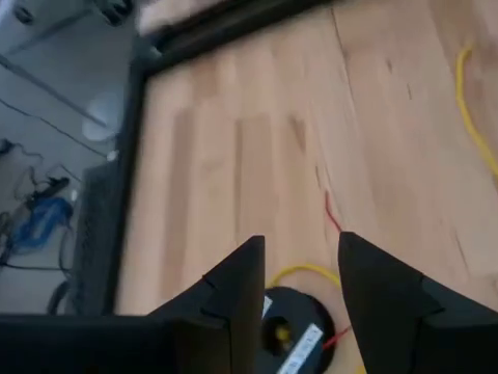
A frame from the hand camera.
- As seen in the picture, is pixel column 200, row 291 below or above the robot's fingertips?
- below
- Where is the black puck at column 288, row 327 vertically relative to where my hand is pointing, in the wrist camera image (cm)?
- 10.7 cm down
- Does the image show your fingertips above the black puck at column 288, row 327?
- yes
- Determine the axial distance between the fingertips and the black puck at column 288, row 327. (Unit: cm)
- around 8.2 cm
